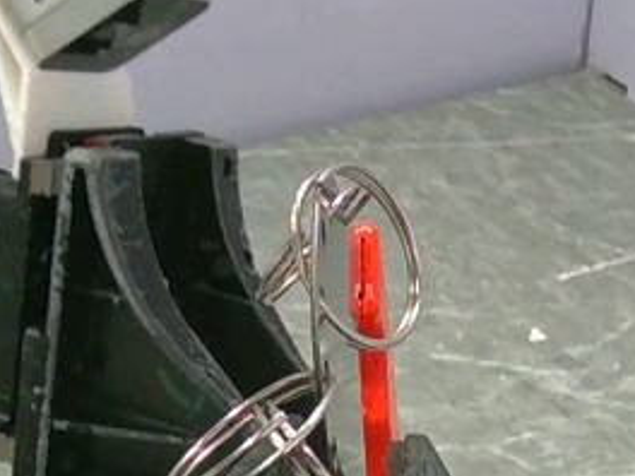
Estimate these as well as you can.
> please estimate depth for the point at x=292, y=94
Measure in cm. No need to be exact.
About 84 centimeters
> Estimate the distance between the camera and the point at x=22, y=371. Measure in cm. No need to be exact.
About 27 centimeters
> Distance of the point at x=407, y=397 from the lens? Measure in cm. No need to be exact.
About 54 centimeters
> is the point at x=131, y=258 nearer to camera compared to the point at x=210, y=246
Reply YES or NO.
YES
